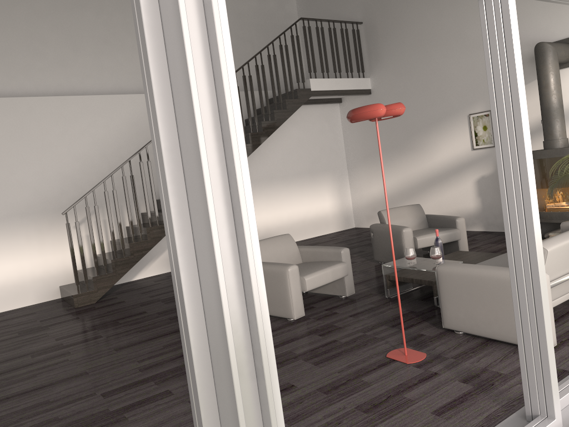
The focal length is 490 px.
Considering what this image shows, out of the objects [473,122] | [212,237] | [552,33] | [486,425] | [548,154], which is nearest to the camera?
[212,237]

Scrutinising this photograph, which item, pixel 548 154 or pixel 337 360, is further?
pixel 548 154

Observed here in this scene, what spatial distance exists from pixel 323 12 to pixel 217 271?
398 inches

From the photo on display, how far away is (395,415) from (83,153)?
6.39 metres

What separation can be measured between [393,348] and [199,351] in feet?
8.52

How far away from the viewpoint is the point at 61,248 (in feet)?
24.2

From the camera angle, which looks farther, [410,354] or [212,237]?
[410,354]

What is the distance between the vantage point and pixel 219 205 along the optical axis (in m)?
1.40

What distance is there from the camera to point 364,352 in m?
3.69

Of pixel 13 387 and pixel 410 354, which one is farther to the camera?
pixel 13 387

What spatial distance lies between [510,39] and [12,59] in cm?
803

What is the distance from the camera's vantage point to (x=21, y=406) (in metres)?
3.58

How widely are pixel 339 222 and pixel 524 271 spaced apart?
804cm

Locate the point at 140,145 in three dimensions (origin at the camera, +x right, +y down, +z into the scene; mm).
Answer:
(-2363, -797, 8102)

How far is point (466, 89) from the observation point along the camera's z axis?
7976mm

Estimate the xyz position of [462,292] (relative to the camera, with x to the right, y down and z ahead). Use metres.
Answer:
(1.33, 0.73, 3.68)

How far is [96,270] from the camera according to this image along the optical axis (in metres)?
6.71

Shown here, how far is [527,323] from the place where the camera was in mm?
2407

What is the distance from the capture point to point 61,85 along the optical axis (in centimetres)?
839

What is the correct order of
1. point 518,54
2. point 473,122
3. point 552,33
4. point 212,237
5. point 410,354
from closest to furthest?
point 212,237 → point 518,54 → point 410,354 → point 552,33 → point 473,122

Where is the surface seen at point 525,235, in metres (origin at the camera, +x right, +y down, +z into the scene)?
(1.15, 0.20, 2.35)

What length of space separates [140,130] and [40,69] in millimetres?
1994

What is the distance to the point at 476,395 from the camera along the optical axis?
9.34 ft
